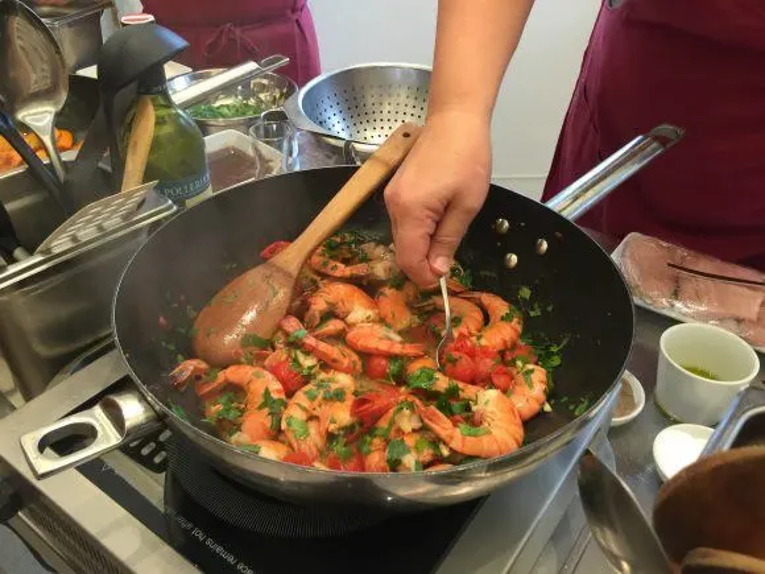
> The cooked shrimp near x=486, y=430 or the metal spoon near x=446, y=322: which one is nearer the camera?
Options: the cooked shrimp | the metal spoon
the cooked shrimp
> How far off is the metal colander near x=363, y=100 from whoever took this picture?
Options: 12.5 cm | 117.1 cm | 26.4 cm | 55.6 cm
117.1 cm
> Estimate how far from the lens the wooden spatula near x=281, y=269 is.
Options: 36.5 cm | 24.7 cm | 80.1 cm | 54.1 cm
80.1 cm
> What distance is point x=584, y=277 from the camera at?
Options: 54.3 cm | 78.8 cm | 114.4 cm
78.8 cm
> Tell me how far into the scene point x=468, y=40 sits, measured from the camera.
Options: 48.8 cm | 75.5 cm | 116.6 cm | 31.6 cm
75.5 cm
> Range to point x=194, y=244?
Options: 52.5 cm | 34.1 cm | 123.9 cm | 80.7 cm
80.7 cm
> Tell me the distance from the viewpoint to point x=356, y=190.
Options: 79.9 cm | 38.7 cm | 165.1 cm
79.9 cm
